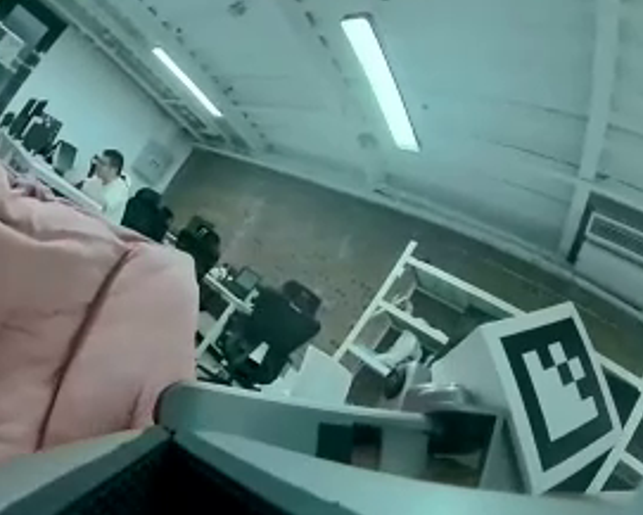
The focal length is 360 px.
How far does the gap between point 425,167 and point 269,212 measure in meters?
1.802

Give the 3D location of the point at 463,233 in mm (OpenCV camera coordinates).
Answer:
(1419, -230, 3780)

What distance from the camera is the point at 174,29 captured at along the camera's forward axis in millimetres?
3251

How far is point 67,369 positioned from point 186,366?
0.178 metres

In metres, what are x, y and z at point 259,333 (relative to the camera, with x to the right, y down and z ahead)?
(-0.454, 0.592, 2.762)

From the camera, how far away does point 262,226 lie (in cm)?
423.8

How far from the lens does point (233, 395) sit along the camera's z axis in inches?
4.86

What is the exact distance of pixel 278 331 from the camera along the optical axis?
2.719m

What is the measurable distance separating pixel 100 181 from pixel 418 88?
2653mm

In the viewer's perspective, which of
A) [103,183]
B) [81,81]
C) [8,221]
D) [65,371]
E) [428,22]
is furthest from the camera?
[81,81]

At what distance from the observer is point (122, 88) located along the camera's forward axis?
12.476 ft

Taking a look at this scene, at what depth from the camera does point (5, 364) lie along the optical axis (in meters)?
0.335

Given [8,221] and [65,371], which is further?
[65,371]

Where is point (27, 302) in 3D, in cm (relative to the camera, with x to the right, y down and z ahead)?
(-38.7, 6.4, 36.9)

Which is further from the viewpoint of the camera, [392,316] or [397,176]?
[397,176]

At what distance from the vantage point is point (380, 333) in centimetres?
320.1

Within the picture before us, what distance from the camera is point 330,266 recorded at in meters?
3.887

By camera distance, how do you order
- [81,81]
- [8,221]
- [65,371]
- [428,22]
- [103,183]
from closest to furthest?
[8,221], [65,371], [428,22], [103,183], [81,81]

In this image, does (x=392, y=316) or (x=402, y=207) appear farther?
(x=402, y=207)

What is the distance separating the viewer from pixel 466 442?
13.7cm

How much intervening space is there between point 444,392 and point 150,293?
0.476 metres

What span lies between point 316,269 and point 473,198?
165.6 centimetres

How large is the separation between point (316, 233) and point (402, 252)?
91.5 cm
